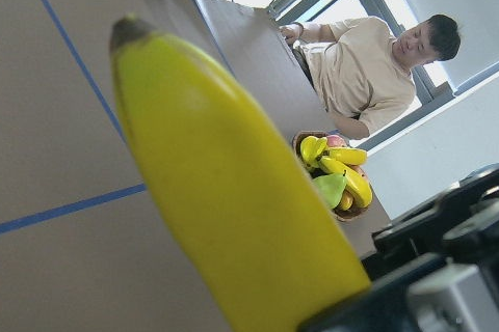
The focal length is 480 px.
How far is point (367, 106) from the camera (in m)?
2.151
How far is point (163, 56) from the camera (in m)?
0.110
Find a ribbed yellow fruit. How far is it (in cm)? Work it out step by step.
Location: (238, 201)
Opposite edges: (199, 273), (325, 206)
Size in pixels = √((325 − 199)² + (273 − 206)²) = 143 px
True size ≈ 3.7 cm
Depth = focal length × true size ÷ size in pixels = 480 × 3.7 ÷ 143 = 12.4 cm
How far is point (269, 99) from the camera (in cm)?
112.8
